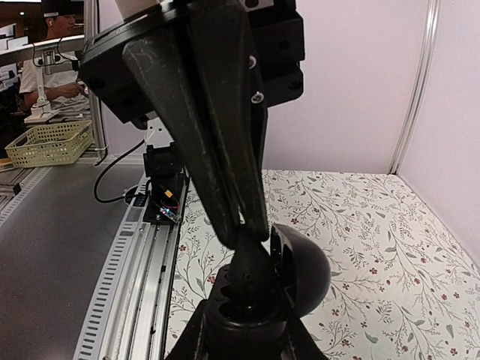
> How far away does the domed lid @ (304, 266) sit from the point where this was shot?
Roughly 6.1 cm
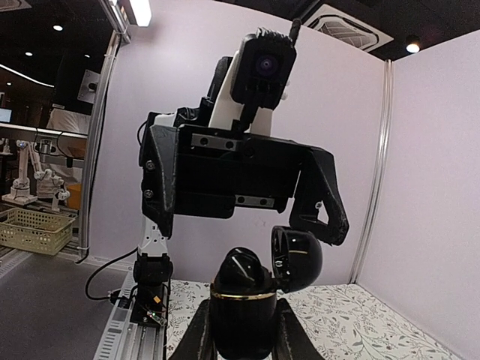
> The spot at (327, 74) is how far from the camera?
Roughly 83.7 cm
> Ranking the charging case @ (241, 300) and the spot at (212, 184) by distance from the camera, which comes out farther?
The spot at (212, 184)
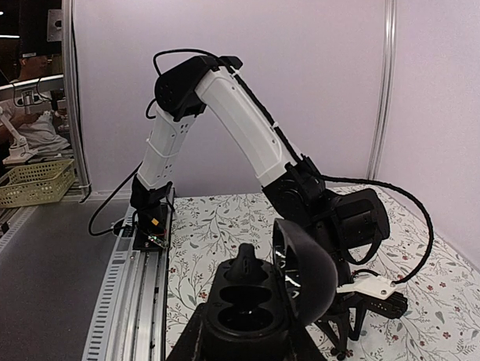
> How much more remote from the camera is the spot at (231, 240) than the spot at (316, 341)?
Roughly 54.6 cm
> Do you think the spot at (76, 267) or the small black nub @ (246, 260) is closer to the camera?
The small black nub @ (246, 260)
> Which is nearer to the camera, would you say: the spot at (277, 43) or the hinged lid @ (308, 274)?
The hinged lid @ (308, 274)
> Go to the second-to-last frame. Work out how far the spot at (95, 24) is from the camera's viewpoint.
Roughly 293.5 cm
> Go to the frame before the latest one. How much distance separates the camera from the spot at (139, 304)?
Roughly 52.4 cm
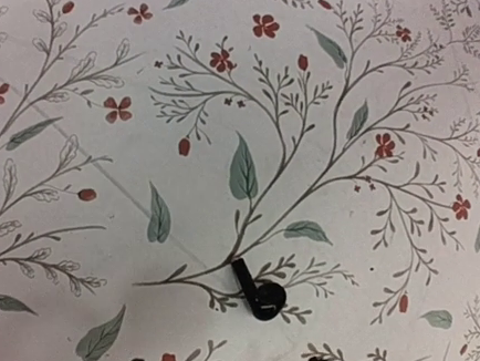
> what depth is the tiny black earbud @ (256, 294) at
Roughly 16.3 cm
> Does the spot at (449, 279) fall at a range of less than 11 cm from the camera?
No
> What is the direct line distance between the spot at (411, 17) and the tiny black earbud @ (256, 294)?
Roughly 21.7 cm
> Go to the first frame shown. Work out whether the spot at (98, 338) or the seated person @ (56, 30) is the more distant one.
The seated person @ (56, 30)
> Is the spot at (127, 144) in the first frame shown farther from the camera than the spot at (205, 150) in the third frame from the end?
Yes
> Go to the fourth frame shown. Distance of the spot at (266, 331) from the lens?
Roughly 16.9 cm
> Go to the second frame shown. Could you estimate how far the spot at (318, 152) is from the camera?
Roughly 18.5 cm
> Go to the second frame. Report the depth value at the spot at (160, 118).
Roughly 48.6 cm
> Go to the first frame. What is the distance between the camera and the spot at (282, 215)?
Roughly 57.4 cm
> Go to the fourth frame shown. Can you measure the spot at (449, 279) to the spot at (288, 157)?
Roughly 13.2 cm
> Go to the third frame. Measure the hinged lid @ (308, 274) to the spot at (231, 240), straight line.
Roughly 54.8 cm
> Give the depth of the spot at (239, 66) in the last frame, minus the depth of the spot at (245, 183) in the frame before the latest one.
-69.0 cm
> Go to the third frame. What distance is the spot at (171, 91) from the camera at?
Roughly 39.4 cm
